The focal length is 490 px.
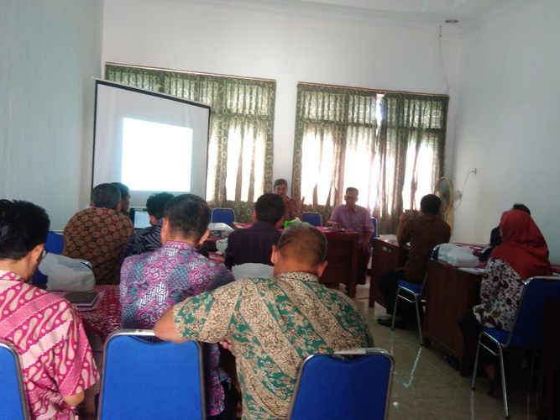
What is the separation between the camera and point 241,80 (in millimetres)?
7055

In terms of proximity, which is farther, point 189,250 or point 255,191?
point 255,191

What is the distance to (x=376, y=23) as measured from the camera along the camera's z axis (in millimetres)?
7346

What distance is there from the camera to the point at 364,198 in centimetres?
742

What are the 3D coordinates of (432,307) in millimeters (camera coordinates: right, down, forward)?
(1297, 823, 4183)

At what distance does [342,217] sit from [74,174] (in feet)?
11.0

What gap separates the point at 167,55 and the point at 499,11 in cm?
451

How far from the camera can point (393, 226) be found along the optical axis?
24.5ft

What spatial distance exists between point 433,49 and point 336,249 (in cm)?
375

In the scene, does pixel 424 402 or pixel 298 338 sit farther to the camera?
pixel 424 402

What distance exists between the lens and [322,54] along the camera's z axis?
7257mm

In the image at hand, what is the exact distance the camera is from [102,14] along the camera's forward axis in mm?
6475

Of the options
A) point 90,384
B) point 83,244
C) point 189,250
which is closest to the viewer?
point 90,384

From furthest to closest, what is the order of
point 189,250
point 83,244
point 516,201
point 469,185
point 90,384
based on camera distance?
point 469,185
point 516,201
point 83,244
point 189,250
point 90,384

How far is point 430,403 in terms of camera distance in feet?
10.4

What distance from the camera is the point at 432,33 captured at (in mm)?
7506

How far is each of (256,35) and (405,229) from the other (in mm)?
3924

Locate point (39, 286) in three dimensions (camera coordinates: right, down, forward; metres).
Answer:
(-1.41, 0.45, 2.89)

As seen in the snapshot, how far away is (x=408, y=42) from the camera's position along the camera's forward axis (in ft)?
24.5

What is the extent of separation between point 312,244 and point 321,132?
577cm

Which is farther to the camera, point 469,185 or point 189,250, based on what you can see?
point 469,185

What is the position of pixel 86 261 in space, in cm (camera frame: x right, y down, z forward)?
(-108, 29, 276)

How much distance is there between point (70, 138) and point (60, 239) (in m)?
1.77
